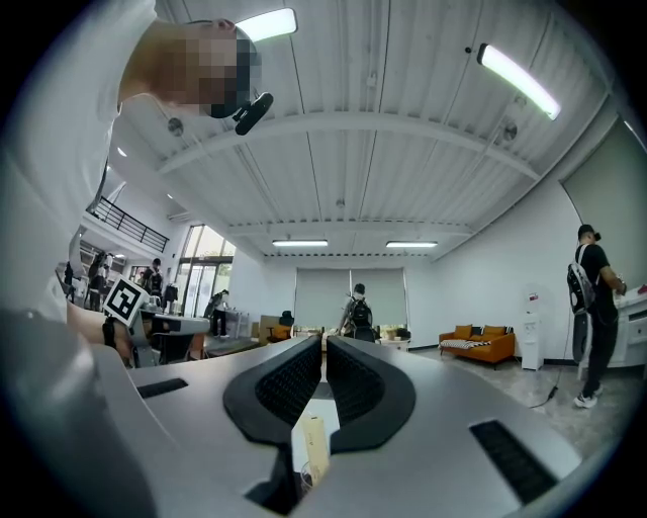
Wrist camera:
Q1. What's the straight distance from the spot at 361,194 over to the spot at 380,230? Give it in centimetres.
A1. 89 cm.

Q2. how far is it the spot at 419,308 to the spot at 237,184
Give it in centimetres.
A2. 516 cm.

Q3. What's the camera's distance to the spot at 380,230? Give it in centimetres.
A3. 280 cm.

